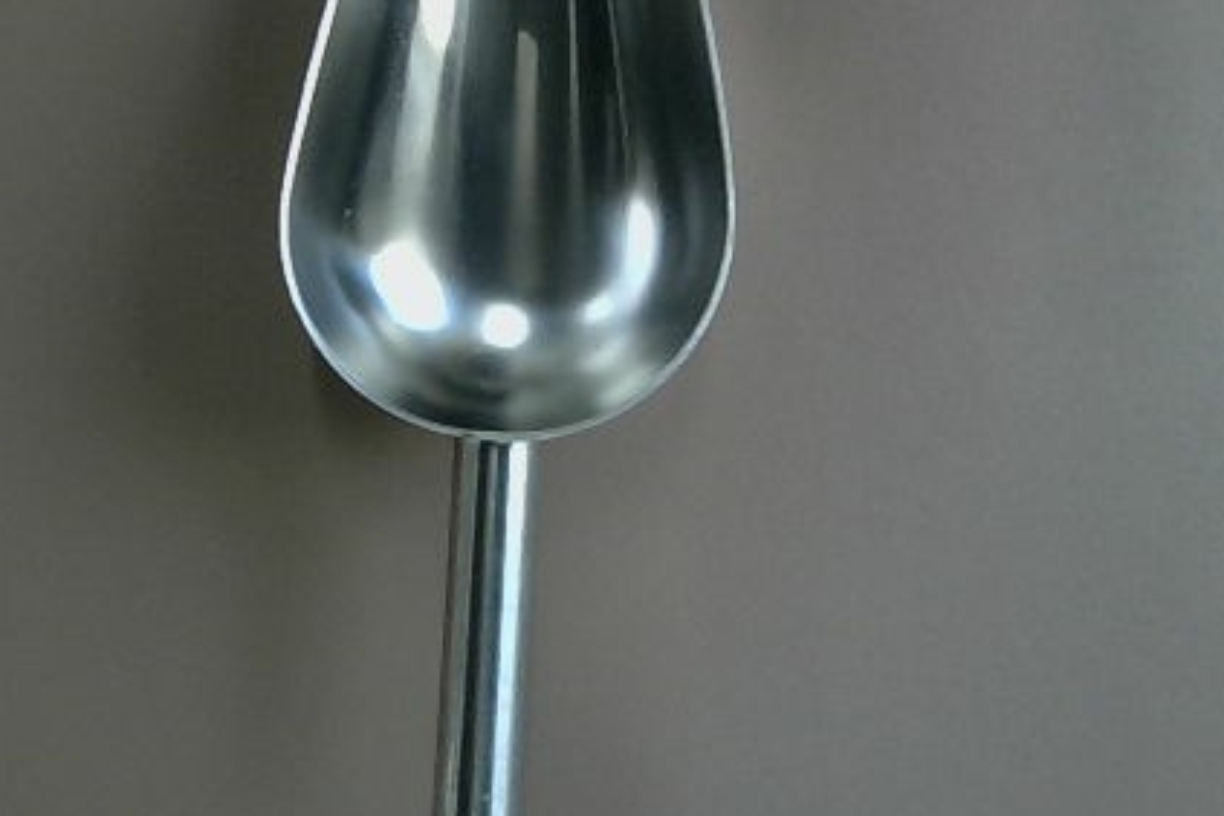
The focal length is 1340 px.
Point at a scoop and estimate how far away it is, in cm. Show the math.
Pixel: (467, 282)
Opposite edges: (322, 354), (687, 354)
Span in pixels = 687 - 322 = 365 px
Real span ≈ 8.0 cm
Distance = focal length * real span / span in pixels = 1340 * 8.0 / 365 = 29.4 cm
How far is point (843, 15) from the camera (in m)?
0.319
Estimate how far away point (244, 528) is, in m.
0.337
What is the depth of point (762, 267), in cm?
32.3
